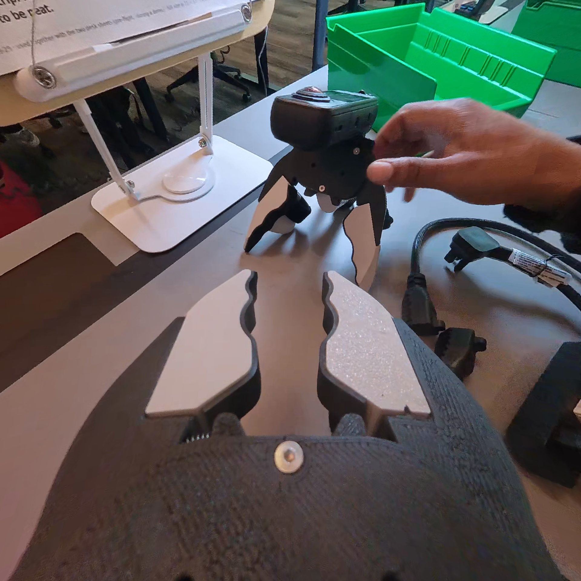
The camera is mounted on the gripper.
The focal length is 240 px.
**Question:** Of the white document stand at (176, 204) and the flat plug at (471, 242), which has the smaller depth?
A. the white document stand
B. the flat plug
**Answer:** B

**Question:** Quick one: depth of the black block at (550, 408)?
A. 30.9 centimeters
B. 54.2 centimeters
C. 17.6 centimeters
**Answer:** C

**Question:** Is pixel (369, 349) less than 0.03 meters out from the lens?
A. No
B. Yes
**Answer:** A

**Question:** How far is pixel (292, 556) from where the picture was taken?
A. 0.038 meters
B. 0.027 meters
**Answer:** A

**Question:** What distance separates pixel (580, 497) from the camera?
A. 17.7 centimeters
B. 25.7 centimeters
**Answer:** A

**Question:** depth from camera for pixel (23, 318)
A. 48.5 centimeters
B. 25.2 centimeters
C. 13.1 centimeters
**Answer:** B

